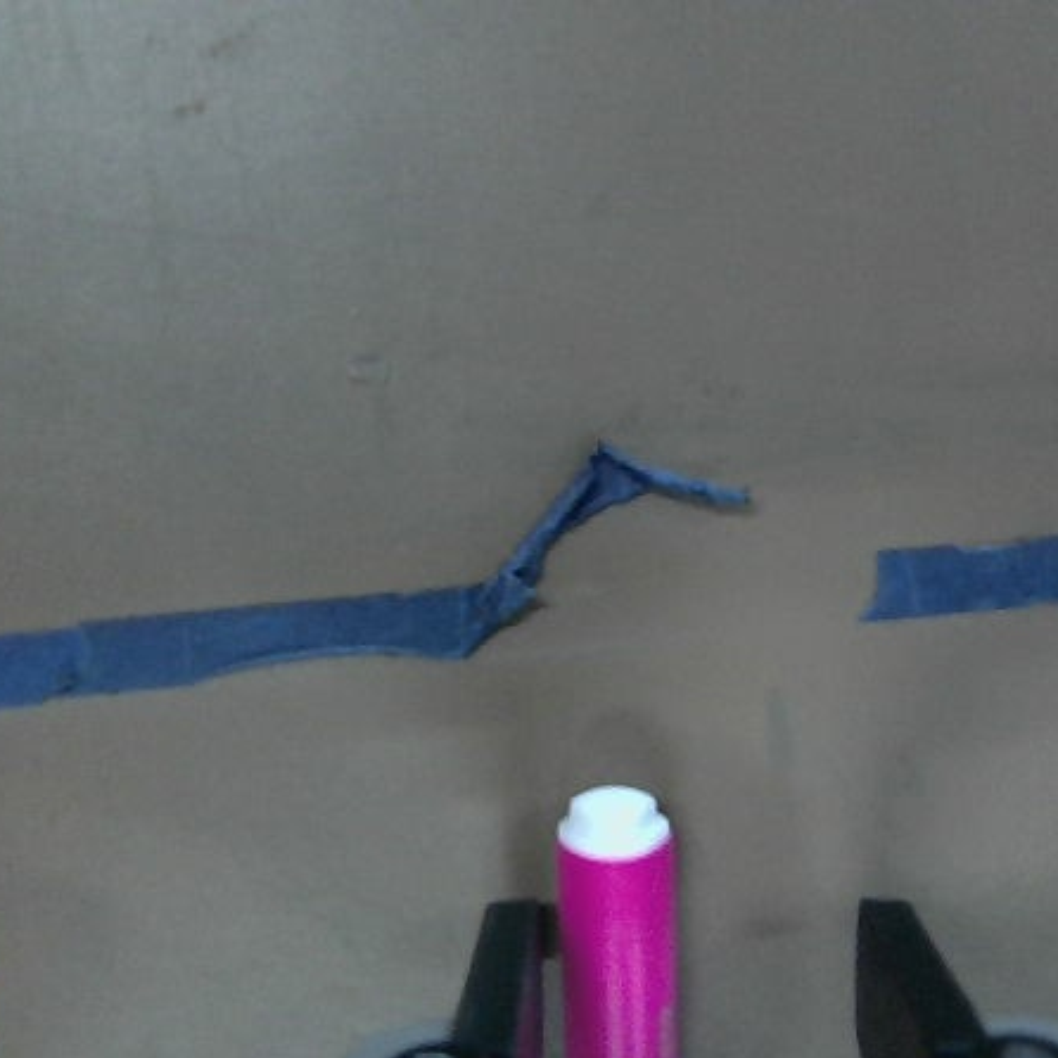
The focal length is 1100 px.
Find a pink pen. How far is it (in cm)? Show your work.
Location: (615, 831)
Opposite edges: (564, 963), (675, 961)
Span in pixels = sqrt((675 - 564)^2 + (963 - 961)^2) = 111 px
Real span ≈ 1.5 cm
Distance = focal length * real span / span in pixels = 1100 * 1.5 / 111 = 14.9 cm
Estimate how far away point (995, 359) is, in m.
0.15
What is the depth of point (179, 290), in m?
0.14
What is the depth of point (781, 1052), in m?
0.16
